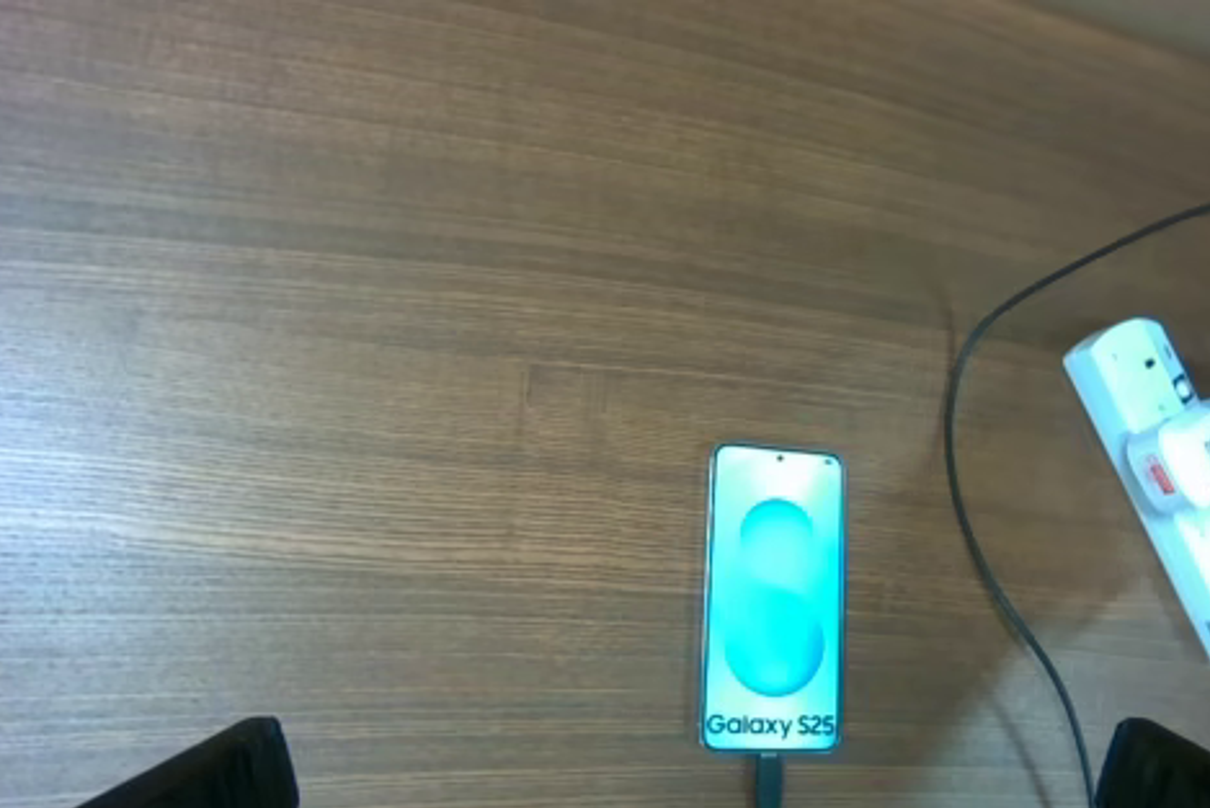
(1) To give the phone at (775, 543) more sideways clearance from the white plug block at (1131, 383), which way should the phone at (775, 543) be slid in the image, left or right?
A. left
B. right
Solution: A
(2) Would light from a torch held at the phone at (775, 543) have to travel left or right across the picture to reach the white plug block at (1131, 383)?
A. right
B. left
Solution: A
(3) Working up from the photo's lower edge, would the white plug block at (1131, 383) be met later than the phone at (775, 543)?
A. no
B. yes
Solution: B
